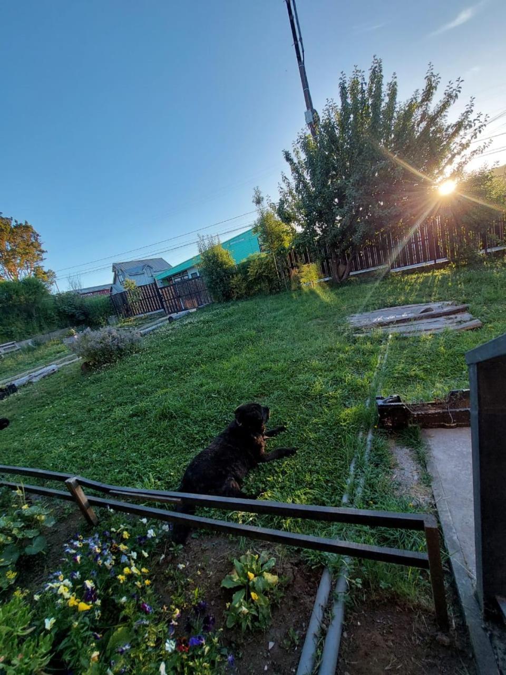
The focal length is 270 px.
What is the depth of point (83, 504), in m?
1.678
